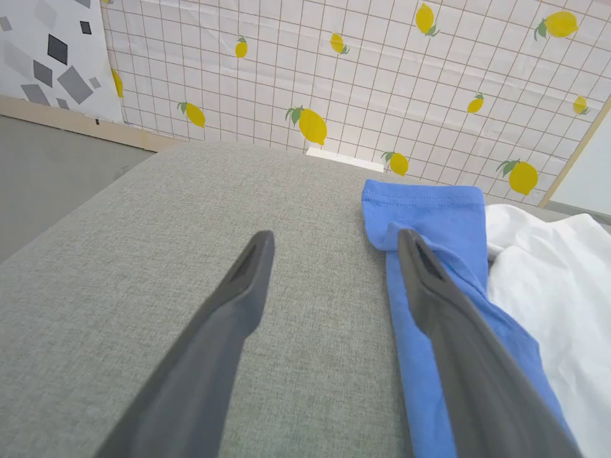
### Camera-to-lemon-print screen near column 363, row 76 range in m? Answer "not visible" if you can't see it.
0.744 m.

